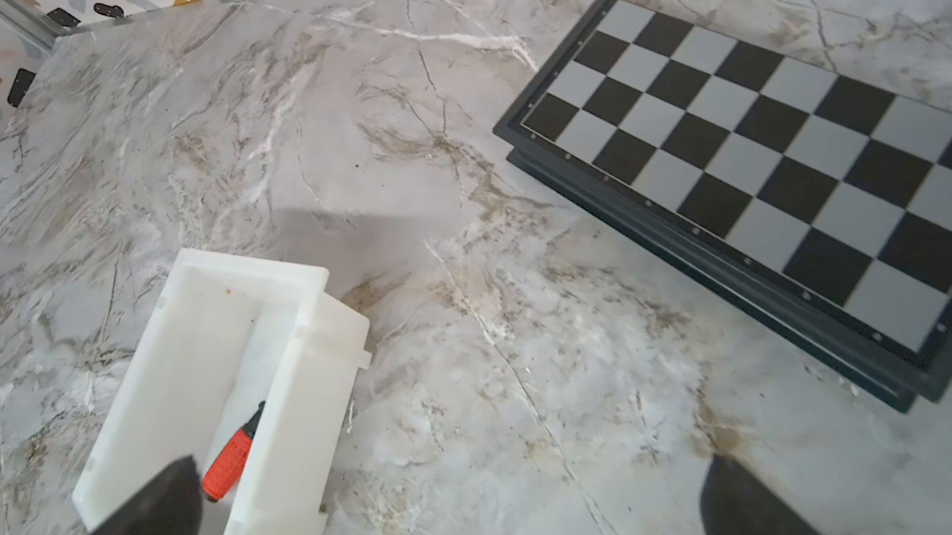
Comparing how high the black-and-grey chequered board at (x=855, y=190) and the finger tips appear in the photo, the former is higher.
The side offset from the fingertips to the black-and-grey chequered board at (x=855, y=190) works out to 0.19 m to the right.
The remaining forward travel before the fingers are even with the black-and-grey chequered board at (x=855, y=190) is 0.16 m.
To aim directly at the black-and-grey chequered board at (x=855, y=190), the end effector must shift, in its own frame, down.
